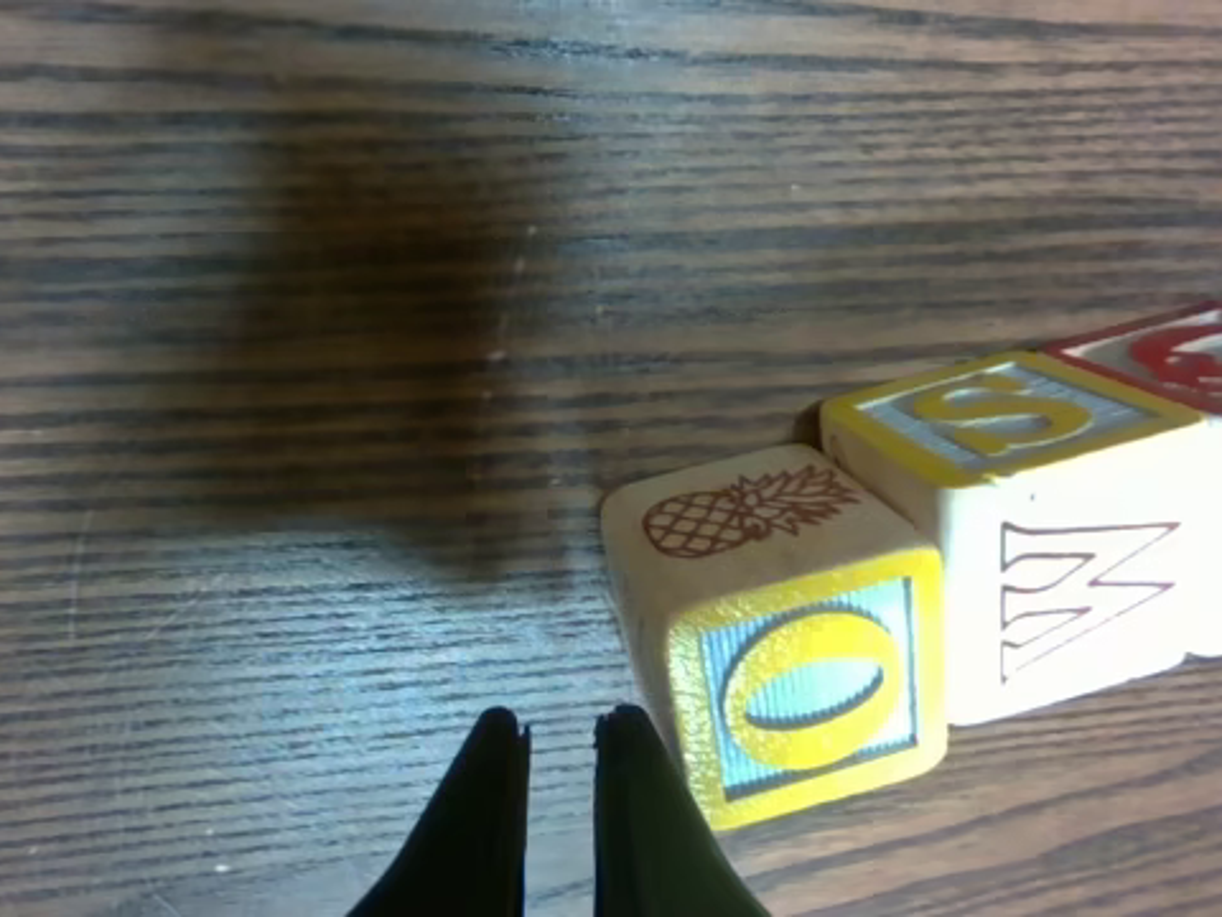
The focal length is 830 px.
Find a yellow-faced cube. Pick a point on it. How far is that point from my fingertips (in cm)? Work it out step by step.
Where the fingertips would meet: pixel (541, 753), depth ≈ 9.5 cm
Yellow-faced cube: pixel (777, 584), depth ≈ 8.3 cm
Forward = object depth - fingertip depth = 8.3 - 9.5 = -1.2 cm
Right of the fingertips ≈ 2.4 cm
Down from the fingertips ≈ -2.1 cm
Straight-line distance = √(forward² + right² + down²) = √((-1.2)² + 2.4² + (-2.1)²) = 3.4 cm
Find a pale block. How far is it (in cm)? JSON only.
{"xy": [1032, 459], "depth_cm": 8.4}
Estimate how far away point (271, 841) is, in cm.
12.1
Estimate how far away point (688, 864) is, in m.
0.062
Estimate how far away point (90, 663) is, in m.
0.106
